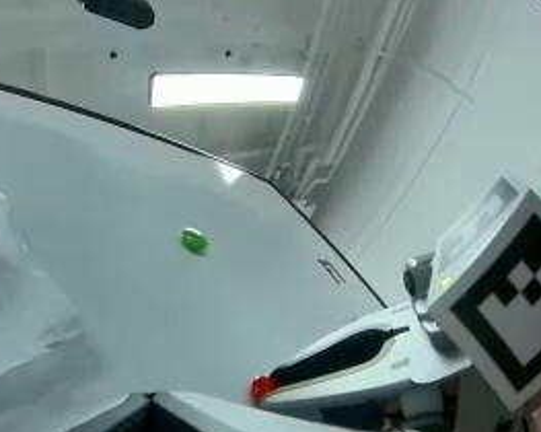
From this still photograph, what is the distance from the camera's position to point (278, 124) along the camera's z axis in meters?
3.597

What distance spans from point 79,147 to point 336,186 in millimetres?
3709

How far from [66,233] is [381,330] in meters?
0.230

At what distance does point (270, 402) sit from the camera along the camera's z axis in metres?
0.182

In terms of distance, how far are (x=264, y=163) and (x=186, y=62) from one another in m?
1.626

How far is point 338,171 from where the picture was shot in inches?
150.65

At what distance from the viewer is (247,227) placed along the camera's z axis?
463mm

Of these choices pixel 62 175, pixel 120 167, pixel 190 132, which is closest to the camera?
pixel 62 175

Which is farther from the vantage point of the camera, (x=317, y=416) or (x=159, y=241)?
(x=159, y=241)

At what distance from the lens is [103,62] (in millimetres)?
2054

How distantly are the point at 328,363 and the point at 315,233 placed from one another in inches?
20.94

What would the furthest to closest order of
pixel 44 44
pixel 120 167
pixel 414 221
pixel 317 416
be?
1. pixel 414 221
2. pixel 44 44
3. pixel 120 167
4. pixel 317 416

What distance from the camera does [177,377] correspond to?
0.560 feet

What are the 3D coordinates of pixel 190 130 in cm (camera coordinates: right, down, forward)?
(-72.4, -83.0, 288.1)

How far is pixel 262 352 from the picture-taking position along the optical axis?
0.829ft

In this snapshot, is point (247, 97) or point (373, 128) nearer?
point (247, 97)

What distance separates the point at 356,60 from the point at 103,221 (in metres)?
3.470

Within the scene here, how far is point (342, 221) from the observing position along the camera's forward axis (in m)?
3.883

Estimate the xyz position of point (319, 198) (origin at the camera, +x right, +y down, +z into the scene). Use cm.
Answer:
(60.6, -21.3, 404.7)

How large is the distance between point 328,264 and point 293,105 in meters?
2.689

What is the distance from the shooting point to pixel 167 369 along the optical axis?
6.69 inches

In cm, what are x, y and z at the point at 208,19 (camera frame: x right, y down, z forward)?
(-40.8, -169.1, 243.9)
